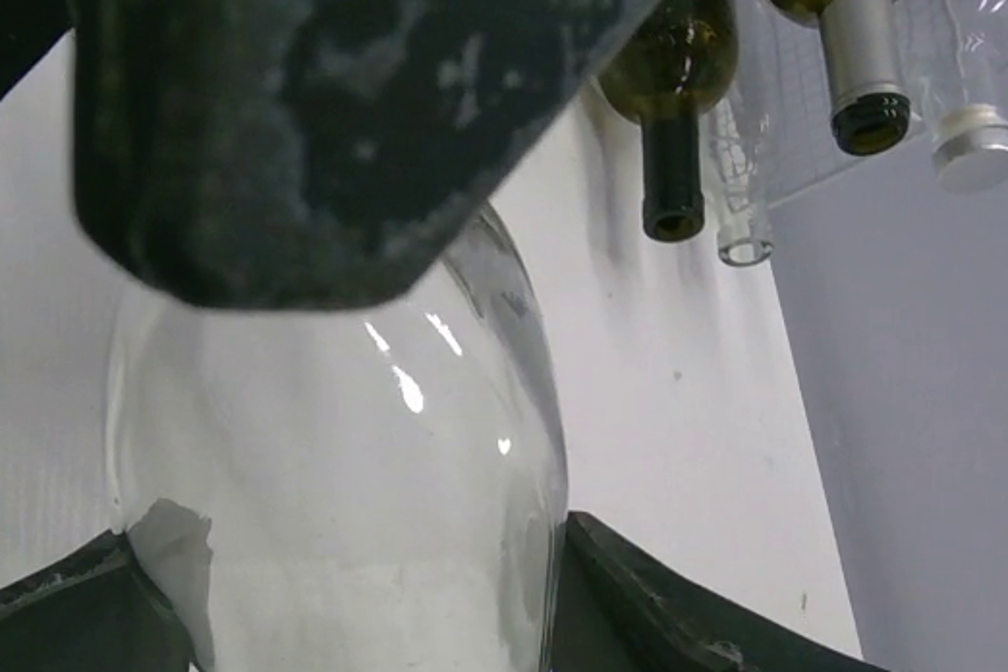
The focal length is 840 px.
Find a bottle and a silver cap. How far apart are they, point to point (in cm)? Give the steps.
Bottle: pixel (665, 78), depth: about 43.1 cm
Silver cap: pixel (978, 155), depth: about 38.3 cm
Gap across the image: about 14.1 cm
Depth gap = 43.1 - 38.3 = 4.8 cm
Distance = sqrt(gap across the image^2 + depth gap^2) = sqrt(14.1^2 + 4.8^2) = 14.9 cm
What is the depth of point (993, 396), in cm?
52.8
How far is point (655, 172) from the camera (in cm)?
41.8
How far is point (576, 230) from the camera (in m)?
0.428
